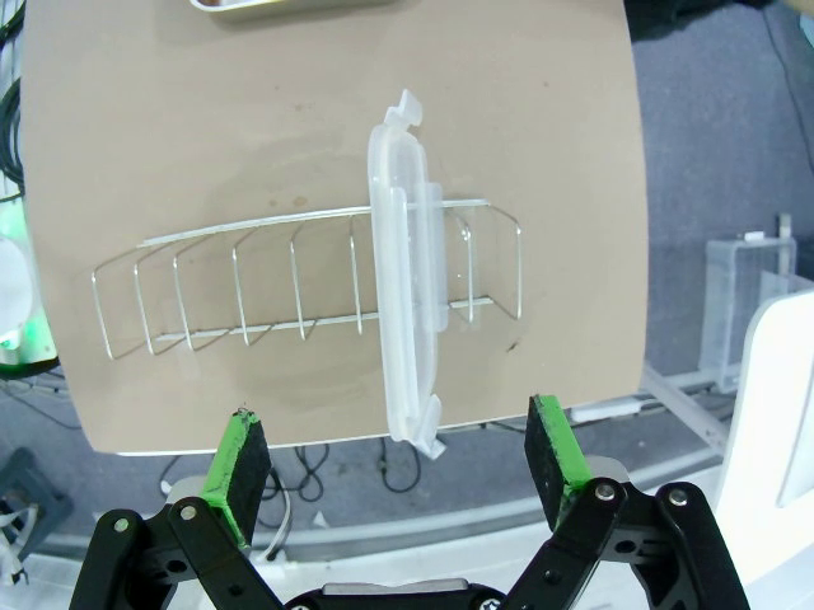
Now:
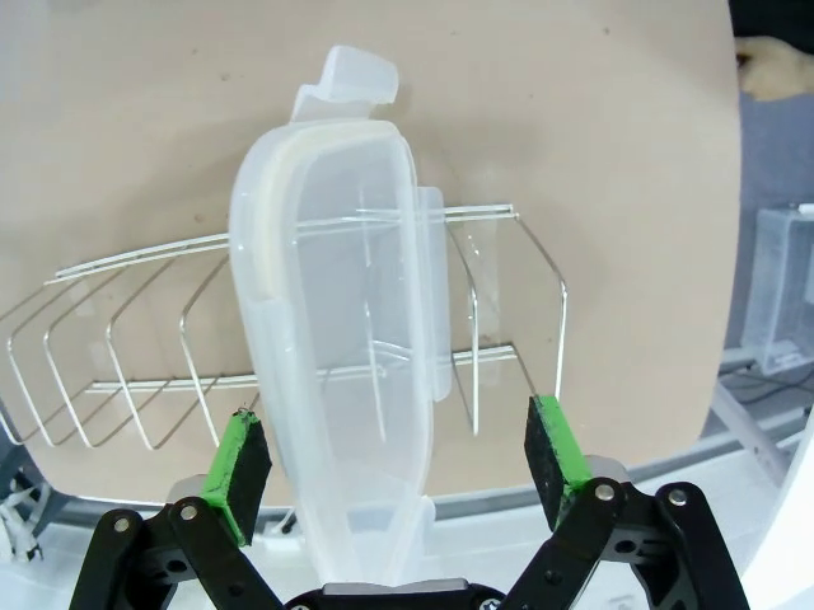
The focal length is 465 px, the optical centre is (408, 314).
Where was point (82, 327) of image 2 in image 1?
[160, 286]
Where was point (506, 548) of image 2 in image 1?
[486, 568]
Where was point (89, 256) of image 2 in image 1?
[177, 228]
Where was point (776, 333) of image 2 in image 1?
[730, 356]
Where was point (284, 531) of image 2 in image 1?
[269, 559]
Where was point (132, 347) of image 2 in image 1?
[204, 302]
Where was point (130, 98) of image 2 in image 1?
[225, 115]
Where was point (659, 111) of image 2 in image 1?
[582, 135]
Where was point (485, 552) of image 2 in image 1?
[465, 572]
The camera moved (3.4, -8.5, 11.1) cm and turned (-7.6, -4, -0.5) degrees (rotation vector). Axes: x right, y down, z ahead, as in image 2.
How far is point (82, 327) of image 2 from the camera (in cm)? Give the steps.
In image 1: (160, 286)
Lens distortion: too large to triangulate
Depth by eye ~ 26.9 cm
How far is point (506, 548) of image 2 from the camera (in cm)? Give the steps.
In image 1: (486, 568)
Lens distortion: too large to triangulate
Depth by eye ~ 129.1 cm
